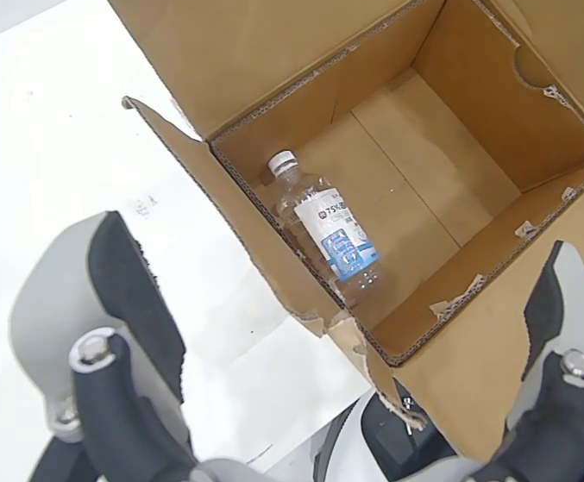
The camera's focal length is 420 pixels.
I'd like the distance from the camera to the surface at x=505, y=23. 37 cm
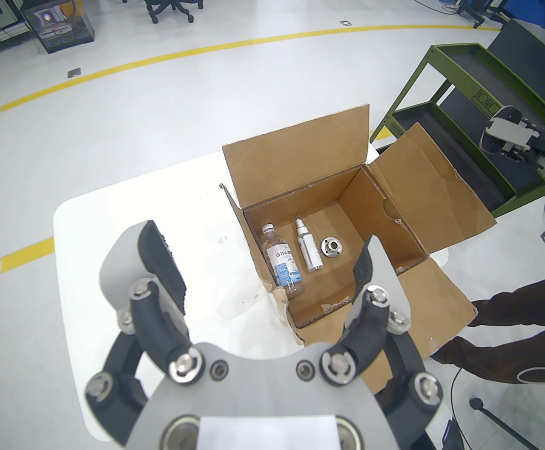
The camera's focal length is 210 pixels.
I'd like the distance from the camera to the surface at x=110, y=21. 190 cm
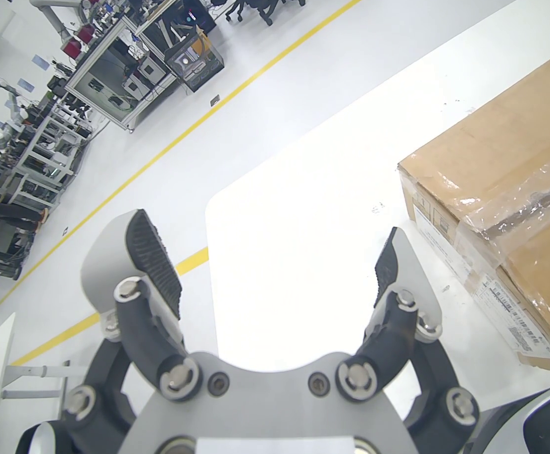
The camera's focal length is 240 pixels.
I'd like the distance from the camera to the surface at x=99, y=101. 272 cm
